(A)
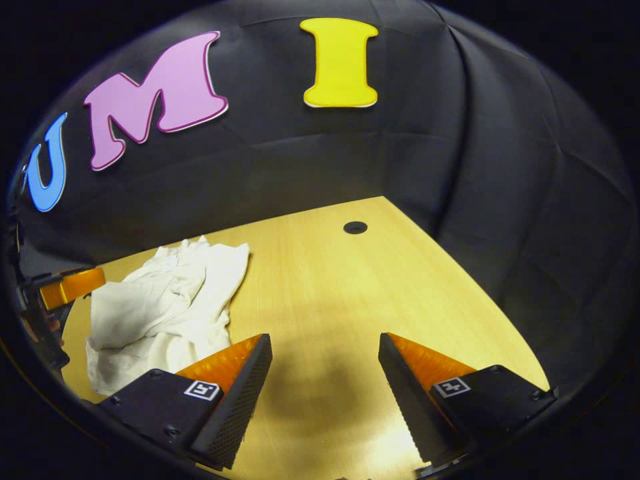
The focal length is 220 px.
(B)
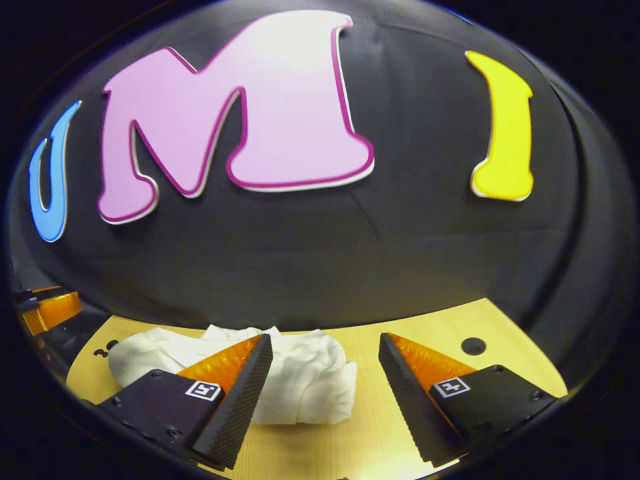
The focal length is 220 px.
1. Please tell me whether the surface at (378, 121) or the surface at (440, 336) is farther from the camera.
the surface at (440, 336)
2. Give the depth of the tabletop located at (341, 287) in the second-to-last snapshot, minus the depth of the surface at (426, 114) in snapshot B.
15.2 centimetres
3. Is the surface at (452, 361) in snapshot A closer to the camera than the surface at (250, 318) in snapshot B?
yes
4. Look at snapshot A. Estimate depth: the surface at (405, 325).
26.8 centimetres
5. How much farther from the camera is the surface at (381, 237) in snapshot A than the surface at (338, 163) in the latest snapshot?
26.1 centimetres
